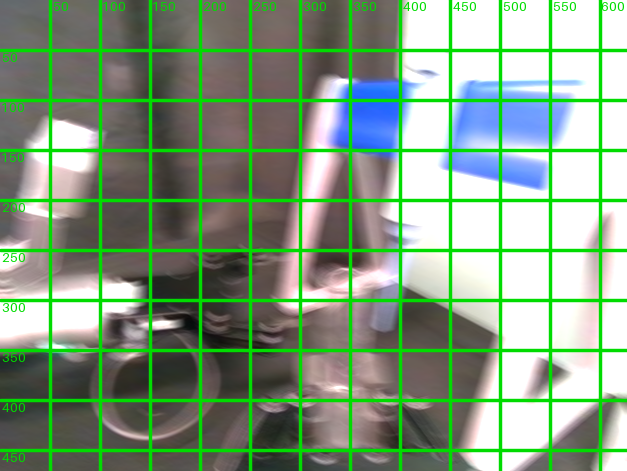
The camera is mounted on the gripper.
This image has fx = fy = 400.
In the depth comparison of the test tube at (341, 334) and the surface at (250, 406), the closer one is the test tube at (341, 334).
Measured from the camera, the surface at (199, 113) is 701 mm away.
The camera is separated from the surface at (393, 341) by 453 mm.
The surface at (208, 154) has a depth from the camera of 734 mm.
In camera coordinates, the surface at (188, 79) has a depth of 673 mm.
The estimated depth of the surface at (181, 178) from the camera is 723 mm.
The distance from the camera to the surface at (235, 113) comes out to 731 mm.
